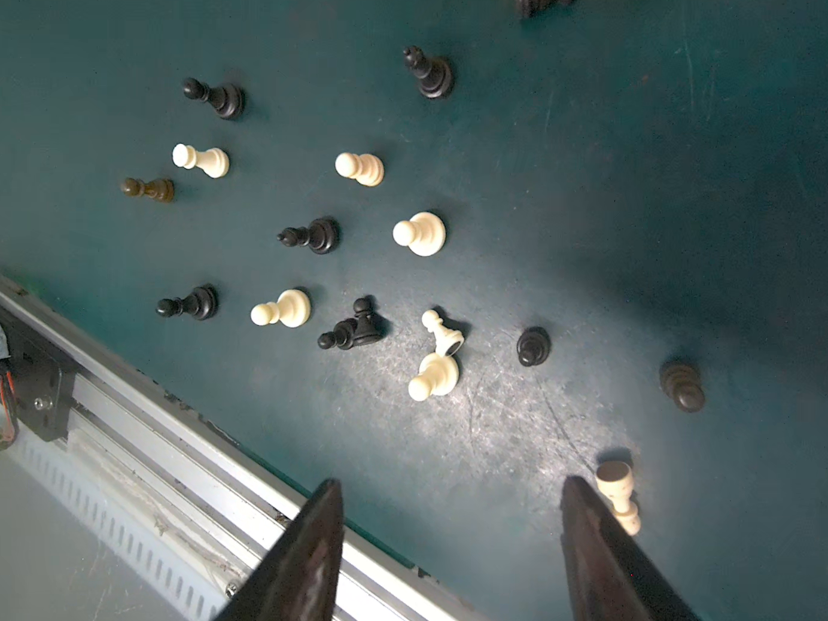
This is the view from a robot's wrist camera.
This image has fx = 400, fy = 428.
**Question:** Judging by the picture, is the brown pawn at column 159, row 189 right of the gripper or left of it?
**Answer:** Left.

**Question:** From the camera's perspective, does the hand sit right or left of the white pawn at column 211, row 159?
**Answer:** Right.

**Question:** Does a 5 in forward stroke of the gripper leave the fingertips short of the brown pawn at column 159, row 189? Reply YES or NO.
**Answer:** YES.

